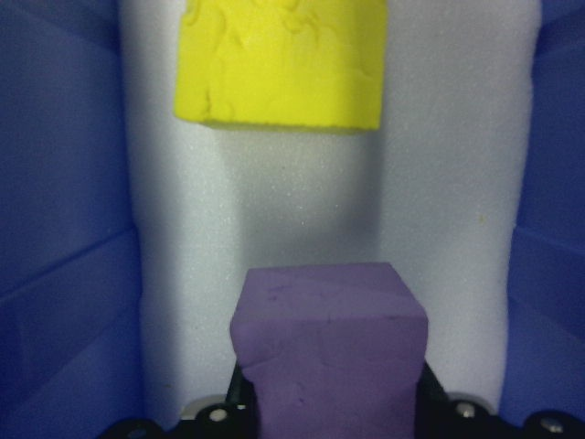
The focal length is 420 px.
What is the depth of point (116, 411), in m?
0.17
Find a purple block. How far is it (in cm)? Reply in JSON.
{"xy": [330, 337], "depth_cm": 12.5}
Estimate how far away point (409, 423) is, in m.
0.13
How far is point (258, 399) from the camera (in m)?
0.13
